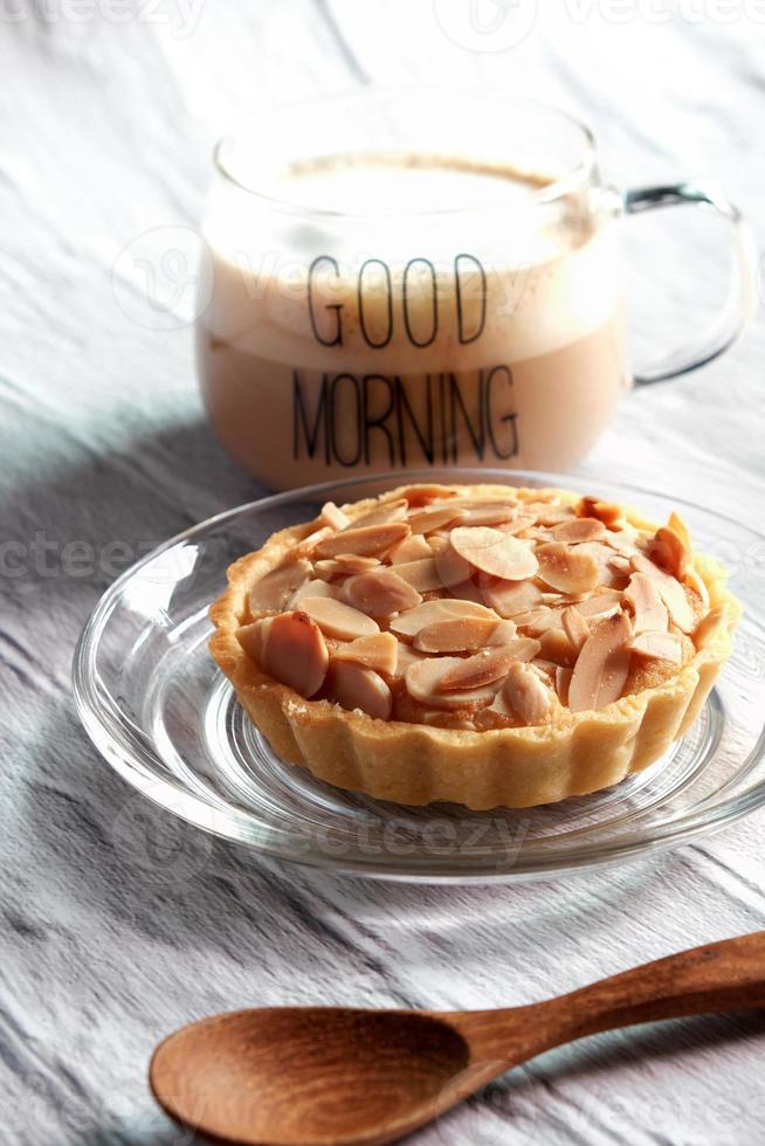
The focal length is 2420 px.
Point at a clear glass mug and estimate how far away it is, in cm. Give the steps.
Pixel: (422, 285)
Edges: (207, 304), (755, 262)
Apparent size = √((755 − 207)² + (304 − 262)²) = 550 px
Physical size ≈ 12.5 cm
Distance from the camera = focal length × physical size ÷ apparent size = 2420 × 12.5 ÷ 550 = 55.0 cm
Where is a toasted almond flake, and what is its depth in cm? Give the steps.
Pixel: (436, 614)
Edges: (391, 623), (490, 609)
Apparent size = √((490 − 391)² + (623 − 609)²) = 100 px
Physical size ≈ 1.9 cm
Distance from the camera = focal length × physical size ÷ apparent size = 2420 × 1.9 ÷ 100 = 46.0 cm
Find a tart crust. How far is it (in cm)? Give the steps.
Pixel: (467, 752)
Edges: (238, 696), (691, 724)
Apparent size = √((691 − 238)² + (724 − 696)²) = 454 px
Physical size ≈ 8.4 cm
Distance from the camera = focal length × physical size ÷ apparent size = 2420 × 8.4 ÷ 454 = 44.8 cm
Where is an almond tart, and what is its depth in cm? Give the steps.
Pixel: (473, 644)
Edges: (211, 649), (730, 635)
Apparent size = √((730 − 211)² + (649 − 635)²) = 519 px
Physical size ≈ 9.8 cm
Distance from the camera = focal length × physical size ÷ apparent size = 2420 × 9.8 ÷ 519 = 45.7 cm
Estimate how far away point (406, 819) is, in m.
0.453
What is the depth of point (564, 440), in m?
0.566
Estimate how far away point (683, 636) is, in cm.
46.7
